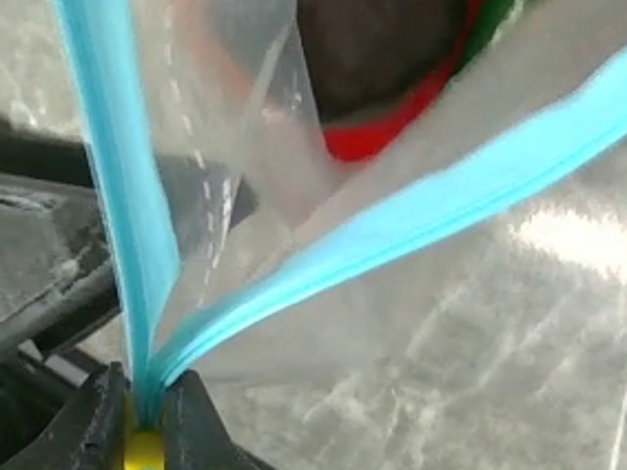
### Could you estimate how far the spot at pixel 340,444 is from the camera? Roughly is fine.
Estimated at 0.37 meters.

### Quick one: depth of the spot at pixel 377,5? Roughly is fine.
About 0.28 meters.

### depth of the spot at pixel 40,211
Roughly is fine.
0.15 meters, roughly.

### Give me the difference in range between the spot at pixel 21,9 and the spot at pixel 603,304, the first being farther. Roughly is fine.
Looks like 0.15 meters.

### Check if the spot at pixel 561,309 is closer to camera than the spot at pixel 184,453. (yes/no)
no

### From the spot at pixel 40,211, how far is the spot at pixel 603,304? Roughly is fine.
About 0.21 meters apart.

